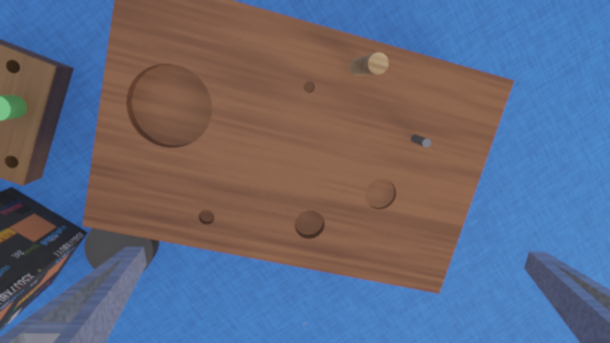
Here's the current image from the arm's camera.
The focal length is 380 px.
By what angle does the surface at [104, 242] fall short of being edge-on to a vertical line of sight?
~90 deg
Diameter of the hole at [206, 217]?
~0.9 centimeters
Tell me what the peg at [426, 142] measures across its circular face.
~0.5 centimeters
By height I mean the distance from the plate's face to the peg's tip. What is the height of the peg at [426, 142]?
~1.7 centimeters
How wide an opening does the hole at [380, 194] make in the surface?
~1.8 centimeters
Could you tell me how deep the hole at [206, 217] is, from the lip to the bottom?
~0.5 centimeters
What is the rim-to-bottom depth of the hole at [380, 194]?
~0.3 centimeters
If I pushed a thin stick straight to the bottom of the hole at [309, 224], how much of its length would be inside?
~0.6 centimeters
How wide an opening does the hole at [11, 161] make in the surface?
~0.8 centimeters
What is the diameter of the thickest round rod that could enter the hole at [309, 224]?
~1.7 centimeters
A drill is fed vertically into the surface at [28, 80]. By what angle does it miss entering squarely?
~0 deg
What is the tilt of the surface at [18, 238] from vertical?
~0 deg
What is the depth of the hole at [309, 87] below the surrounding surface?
~0.4 centimeters
